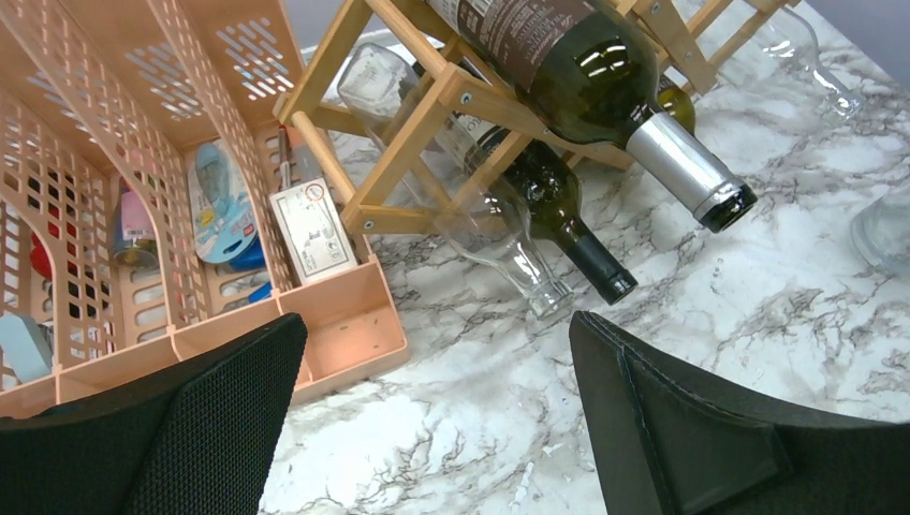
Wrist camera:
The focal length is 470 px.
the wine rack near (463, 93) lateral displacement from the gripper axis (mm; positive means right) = +11
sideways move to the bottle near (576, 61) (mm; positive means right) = +74
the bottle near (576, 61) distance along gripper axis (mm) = 168
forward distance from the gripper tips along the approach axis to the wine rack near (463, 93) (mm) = 162
